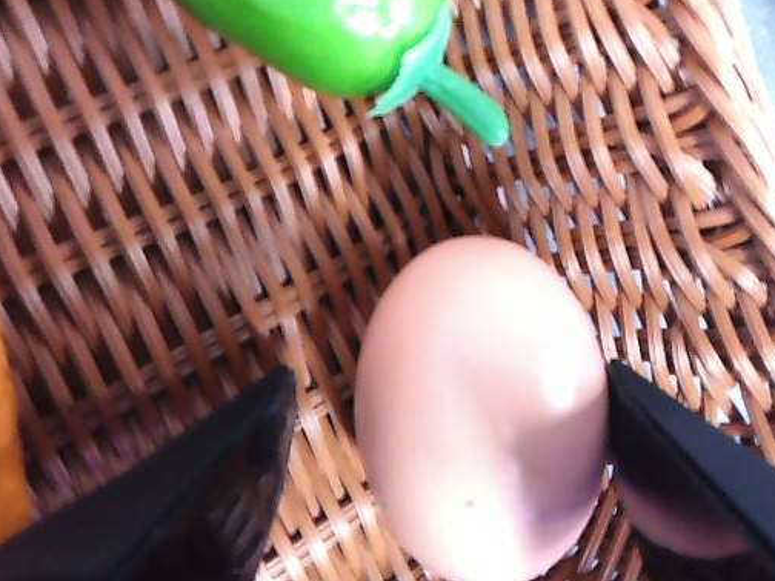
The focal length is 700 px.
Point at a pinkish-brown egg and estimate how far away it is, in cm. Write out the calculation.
Location: (482, 389)
Opposite edges: (355, 409), (605, 409)
Size in the image = 605 − 355 = 250 px
Real size ≈ 3.9 cm
Distance from the camera = focal length × real size / size in the image = 700 × 3.9 / 250 = 10.9 cm
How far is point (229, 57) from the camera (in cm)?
12.5
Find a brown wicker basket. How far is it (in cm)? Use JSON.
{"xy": [199, 222], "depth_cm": 12.3}
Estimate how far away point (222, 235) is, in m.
0.127
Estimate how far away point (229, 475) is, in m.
0.093
